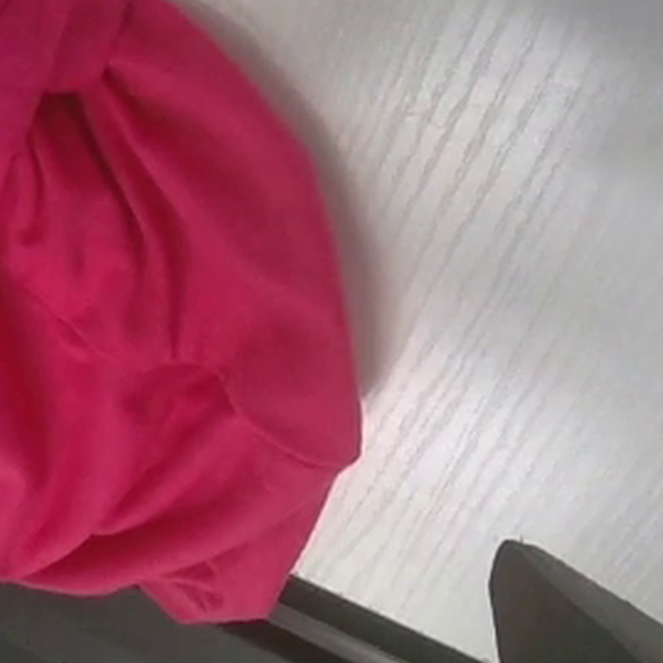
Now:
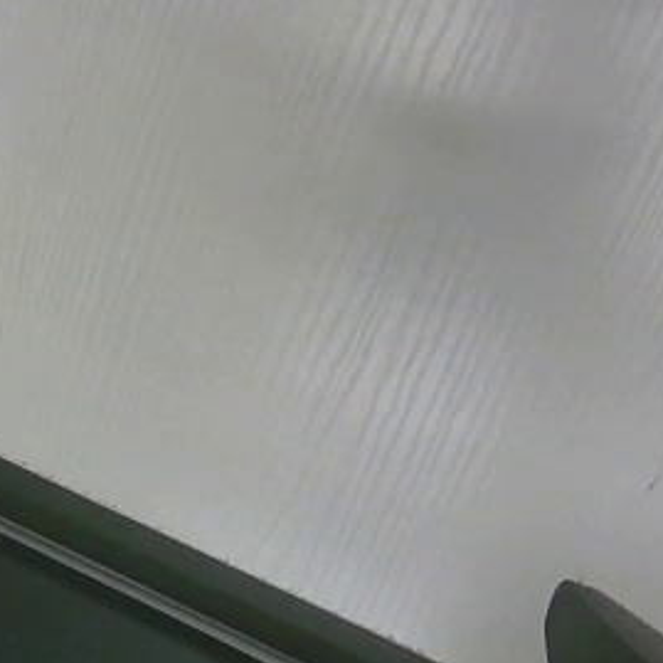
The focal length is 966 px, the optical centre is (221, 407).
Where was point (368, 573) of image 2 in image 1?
[467, 602]
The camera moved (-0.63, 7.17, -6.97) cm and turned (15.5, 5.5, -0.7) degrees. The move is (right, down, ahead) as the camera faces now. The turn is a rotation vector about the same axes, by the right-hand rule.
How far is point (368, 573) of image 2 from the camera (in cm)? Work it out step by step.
Same point in image 1: (467, 602)
Lens distortion: small
Corrected for the turn = (467, 602) rotated by (-15.5, -5.5, 0.7) degrees = (385, 893)
Disparity in y = 893 − 573 = 320 px
Pixels from centre = 893 − 407 = 486 px
Depth = (focal length × move down − pixels from centre × move ahead) ÷ disparity = (966 × 7.17 − 486 × (-6.97)) ÷ 320 = (6926.22 − (-3387.42)) ÷ 320 = 10313.64 ÷ 320 = 32.2 cm
